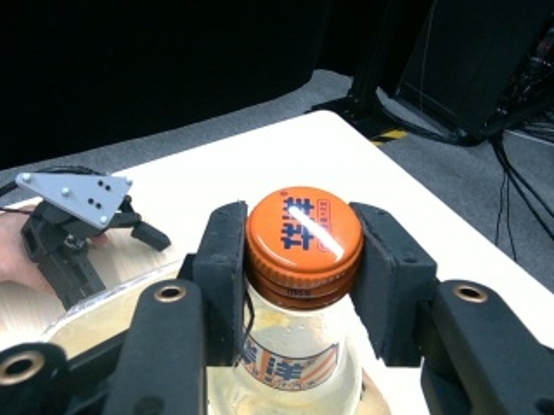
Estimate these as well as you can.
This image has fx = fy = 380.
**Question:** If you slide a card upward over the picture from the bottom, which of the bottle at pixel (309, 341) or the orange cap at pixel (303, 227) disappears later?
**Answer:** The orange cap.

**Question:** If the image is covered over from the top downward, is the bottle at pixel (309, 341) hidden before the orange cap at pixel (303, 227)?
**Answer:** No.

